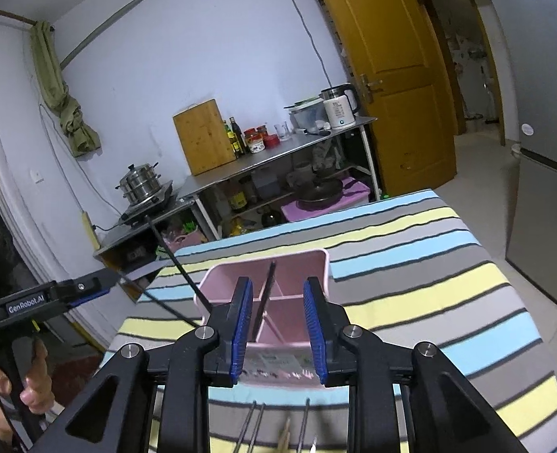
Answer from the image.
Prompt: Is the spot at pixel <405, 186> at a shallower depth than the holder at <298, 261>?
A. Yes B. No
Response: B

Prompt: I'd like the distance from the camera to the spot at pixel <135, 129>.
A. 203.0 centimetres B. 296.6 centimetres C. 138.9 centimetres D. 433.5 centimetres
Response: C

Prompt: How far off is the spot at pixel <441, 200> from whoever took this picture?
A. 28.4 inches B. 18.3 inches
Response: B

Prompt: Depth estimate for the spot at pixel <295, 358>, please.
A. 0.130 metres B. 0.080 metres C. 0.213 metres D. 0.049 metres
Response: C

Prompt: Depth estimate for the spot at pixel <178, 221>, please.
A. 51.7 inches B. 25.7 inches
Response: A

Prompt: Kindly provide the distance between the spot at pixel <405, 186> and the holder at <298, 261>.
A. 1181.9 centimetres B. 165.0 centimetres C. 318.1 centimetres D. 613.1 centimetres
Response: B

